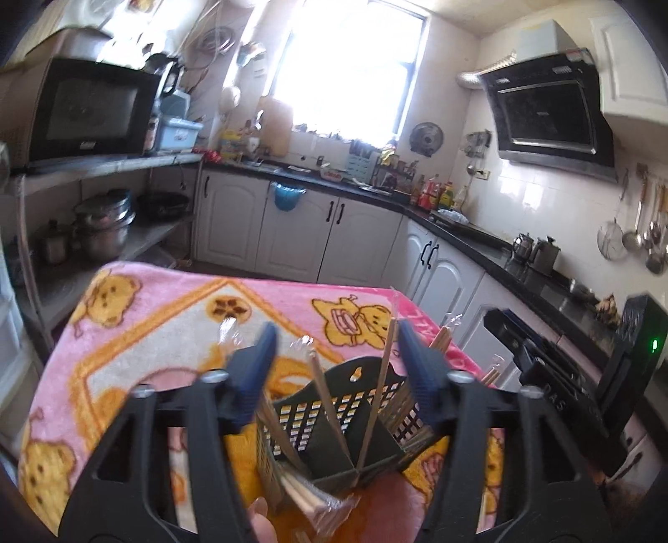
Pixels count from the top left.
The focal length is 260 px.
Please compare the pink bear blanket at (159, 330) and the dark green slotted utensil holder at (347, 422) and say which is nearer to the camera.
It looks like the dark green slotted utensil holder is nearer.

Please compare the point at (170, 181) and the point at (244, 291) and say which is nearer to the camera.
It looks like the point at (244, 291) is nearer.

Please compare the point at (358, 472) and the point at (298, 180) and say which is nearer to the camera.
It looks like the point at (358, 472) is nearer.

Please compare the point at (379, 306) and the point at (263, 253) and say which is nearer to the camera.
It looks like the point at (379, 306) is nearer.

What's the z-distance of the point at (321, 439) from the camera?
Approximately 198 mm.

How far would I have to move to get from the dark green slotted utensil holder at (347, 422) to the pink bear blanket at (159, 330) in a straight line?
It comes to 328 mm.

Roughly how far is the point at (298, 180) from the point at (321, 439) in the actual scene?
Looks like 1369 mm.

